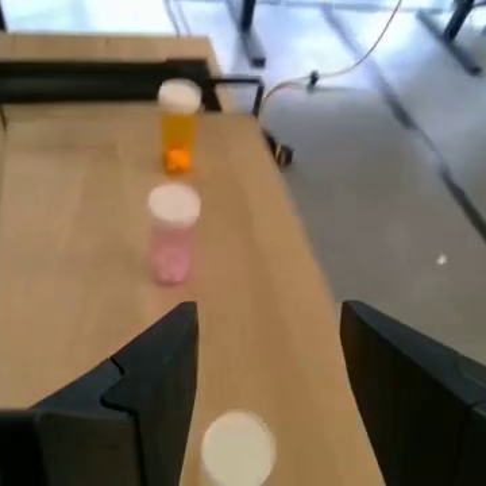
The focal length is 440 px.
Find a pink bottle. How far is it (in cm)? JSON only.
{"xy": [174, 200], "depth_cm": 22.2}
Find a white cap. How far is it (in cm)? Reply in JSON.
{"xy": [180, 95], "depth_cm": 27.8}
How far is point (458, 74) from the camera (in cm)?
260.2
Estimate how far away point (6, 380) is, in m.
0.214
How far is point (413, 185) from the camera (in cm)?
191.4
